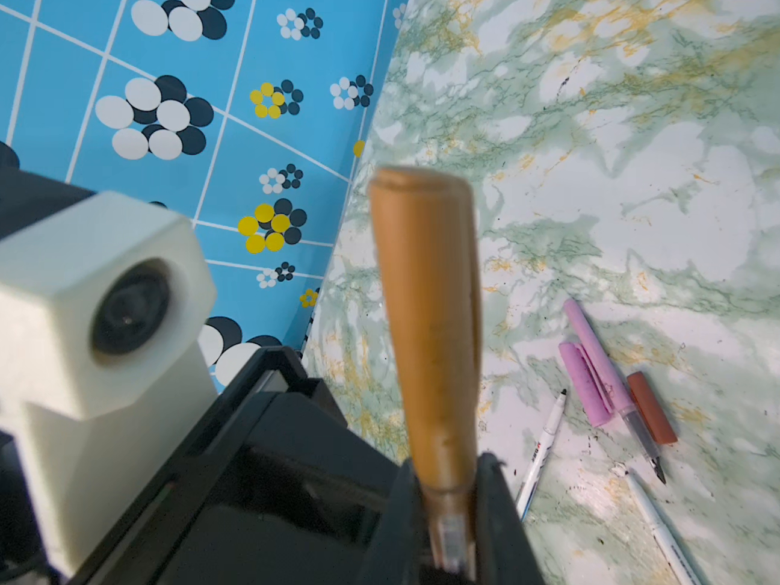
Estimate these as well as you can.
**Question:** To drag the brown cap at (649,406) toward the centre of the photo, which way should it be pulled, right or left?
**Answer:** Left.

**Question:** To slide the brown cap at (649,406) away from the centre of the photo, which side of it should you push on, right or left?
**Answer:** Left.

